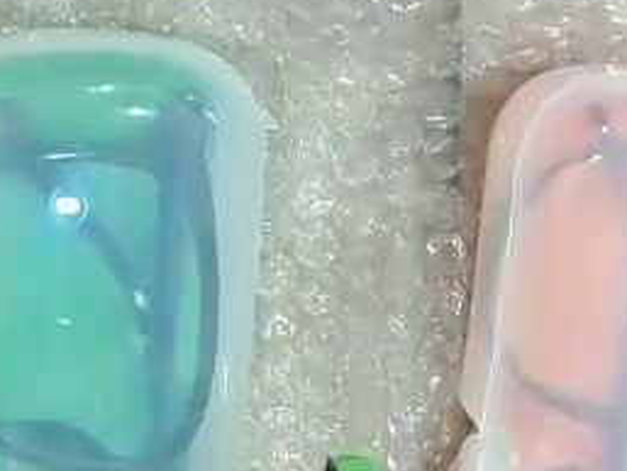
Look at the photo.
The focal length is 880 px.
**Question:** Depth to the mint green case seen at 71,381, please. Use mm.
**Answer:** It's roughly 138 mm from the lens.

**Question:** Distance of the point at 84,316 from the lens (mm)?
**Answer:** Somewhere near 136 mm.

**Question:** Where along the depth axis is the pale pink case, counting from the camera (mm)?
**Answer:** Approximately 168 mm.

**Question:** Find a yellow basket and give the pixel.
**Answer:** I can't tell, because I don't see any yellow basket.

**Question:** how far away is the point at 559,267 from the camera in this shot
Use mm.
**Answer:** Estimated at 163 mm.

